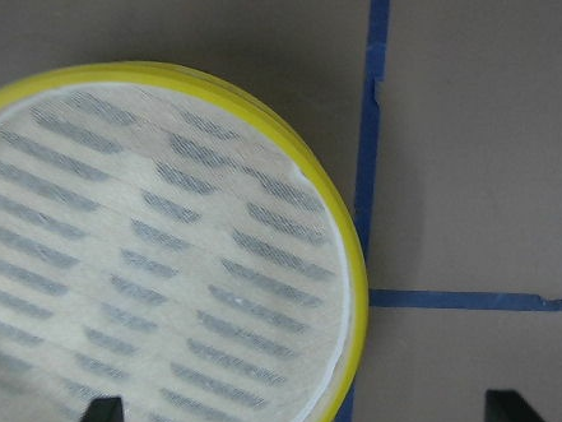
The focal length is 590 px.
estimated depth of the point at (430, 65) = 0.304 metres.
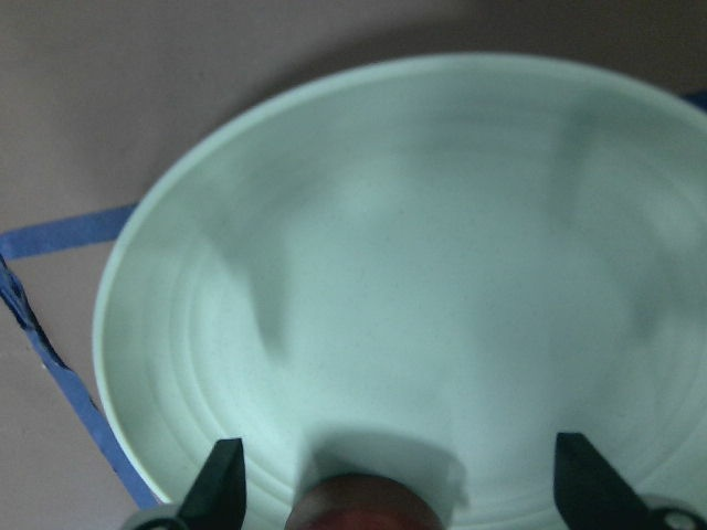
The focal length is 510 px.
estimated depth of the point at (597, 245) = 0.142 metres.
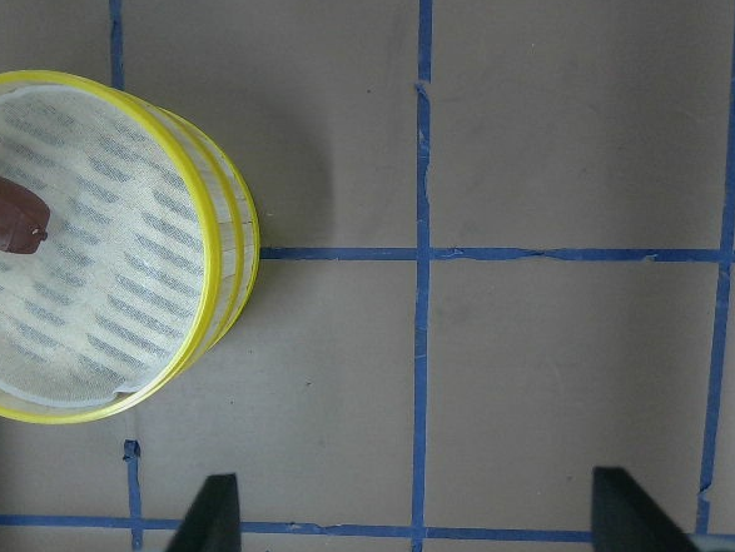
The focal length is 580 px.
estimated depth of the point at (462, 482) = 0.490 metres.
